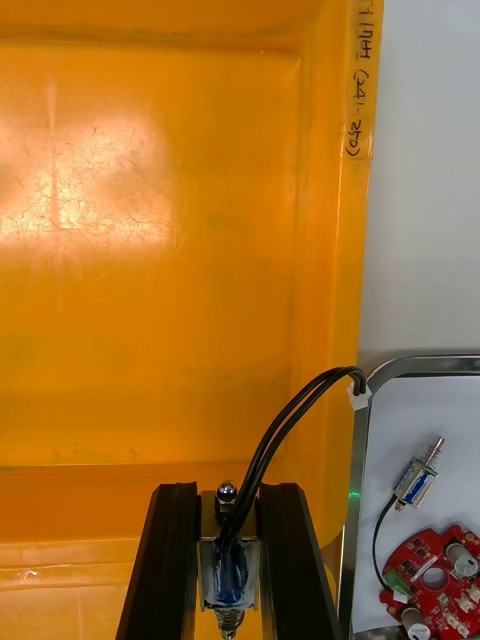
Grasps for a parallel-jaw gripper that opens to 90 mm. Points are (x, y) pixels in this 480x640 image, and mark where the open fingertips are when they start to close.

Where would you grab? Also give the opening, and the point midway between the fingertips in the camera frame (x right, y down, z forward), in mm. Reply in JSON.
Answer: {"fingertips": [[393, 462], [434, 483]], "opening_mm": 39, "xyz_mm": [136, 120, 288]}

